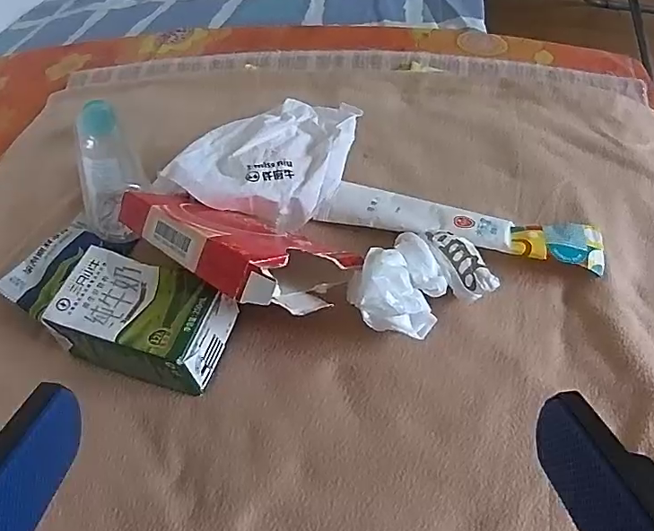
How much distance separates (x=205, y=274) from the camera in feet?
0.951

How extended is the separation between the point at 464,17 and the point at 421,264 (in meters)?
0.515

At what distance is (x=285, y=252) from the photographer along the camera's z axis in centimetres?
29.6

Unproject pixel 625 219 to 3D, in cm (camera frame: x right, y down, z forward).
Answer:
(22.4, -3.1, 37.1)

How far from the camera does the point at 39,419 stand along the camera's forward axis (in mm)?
92

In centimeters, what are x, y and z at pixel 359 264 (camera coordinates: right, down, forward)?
(1.8, -0.1, 31.1)

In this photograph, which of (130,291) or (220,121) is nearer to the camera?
(130,291)

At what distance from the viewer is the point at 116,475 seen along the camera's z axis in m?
0.283

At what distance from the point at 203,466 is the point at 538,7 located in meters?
1.555

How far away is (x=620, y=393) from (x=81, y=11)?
3.571ft

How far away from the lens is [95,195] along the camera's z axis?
0.408m

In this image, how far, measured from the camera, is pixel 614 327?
1.008 feet

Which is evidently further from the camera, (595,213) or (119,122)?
(119,122)

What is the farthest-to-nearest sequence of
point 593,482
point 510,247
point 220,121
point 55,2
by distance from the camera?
point 55,2 → point 220,121 → point 510,247 → point 593,482

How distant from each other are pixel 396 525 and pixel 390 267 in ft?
0.443

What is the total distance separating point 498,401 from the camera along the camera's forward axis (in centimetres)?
29.2

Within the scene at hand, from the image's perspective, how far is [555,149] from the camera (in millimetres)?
425

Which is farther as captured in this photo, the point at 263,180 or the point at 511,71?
the point at 511,71

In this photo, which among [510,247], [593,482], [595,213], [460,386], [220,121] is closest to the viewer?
[593,482]

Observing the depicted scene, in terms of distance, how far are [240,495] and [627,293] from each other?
0.881ft

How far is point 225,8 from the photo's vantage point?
2.658 ft

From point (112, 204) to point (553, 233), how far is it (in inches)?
12.78

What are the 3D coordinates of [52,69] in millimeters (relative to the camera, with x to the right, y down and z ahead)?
(-397, -280, 693)
